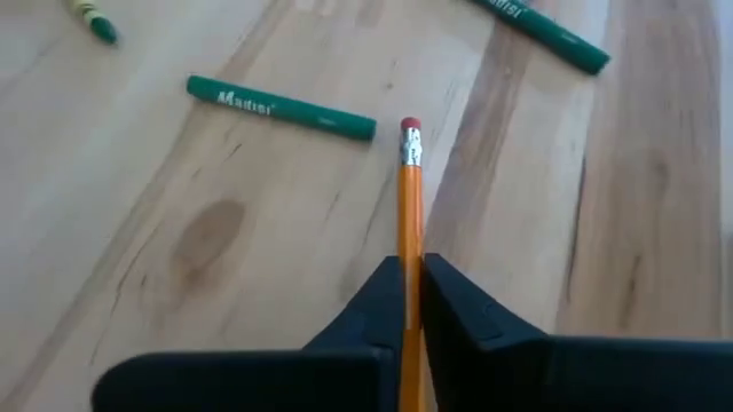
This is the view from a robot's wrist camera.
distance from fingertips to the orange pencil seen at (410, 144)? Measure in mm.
36 millimetres
